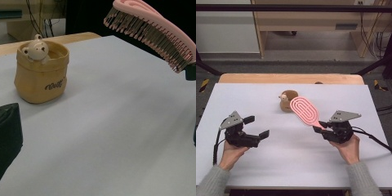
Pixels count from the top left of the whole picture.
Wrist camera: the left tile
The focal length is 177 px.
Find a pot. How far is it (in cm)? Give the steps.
Position in the image: (41, 73)
Edges: (16, 67), (66, 72)
Size in pixels = √((66 - 16)² + (72 - 67)²) = 50 px
Actual size ≈ 7.4 cm
Depth = focal length × actual size / size in pixels = 177 × 7.4 / 50 = 26.2 cm
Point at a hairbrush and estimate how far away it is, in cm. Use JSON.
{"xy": [153, 34], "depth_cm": 19.3}
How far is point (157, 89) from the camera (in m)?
0.402
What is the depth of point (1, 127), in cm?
7.0
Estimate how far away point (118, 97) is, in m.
0.346
